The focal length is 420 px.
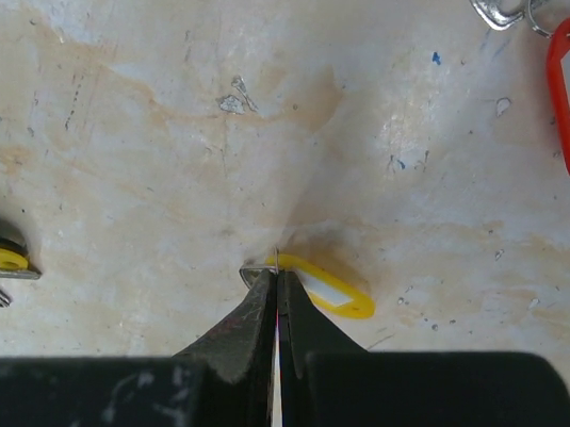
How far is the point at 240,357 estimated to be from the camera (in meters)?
0.07

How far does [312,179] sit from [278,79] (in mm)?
36

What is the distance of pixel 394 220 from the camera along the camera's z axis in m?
0.15

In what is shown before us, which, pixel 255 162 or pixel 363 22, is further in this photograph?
pixel 255 162

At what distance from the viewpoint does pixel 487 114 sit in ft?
0.42

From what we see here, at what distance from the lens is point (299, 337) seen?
0.08 metres

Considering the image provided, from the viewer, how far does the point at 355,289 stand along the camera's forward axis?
168mm

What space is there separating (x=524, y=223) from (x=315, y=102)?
8.6cm

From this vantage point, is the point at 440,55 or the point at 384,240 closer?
the point at 440,55

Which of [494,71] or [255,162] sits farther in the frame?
[255,162]

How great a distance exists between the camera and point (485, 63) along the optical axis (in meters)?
0.12

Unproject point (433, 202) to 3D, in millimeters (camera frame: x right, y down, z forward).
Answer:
(52, -4, 146)

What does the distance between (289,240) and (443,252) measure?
2.30 inches

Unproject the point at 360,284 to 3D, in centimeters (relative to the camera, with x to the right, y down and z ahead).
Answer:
(3.0, 2.9, 16.7)

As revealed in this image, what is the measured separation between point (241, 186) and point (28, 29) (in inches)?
3.23

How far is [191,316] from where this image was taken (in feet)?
0.61

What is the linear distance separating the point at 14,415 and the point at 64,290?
17.4 cm

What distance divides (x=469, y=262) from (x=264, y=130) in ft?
0.30

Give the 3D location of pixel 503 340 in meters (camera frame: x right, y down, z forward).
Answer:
(0.093, 0.054, 0.175)

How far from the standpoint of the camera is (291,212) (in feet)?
0.50

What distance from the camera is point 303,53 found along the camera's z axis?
4.93 inches
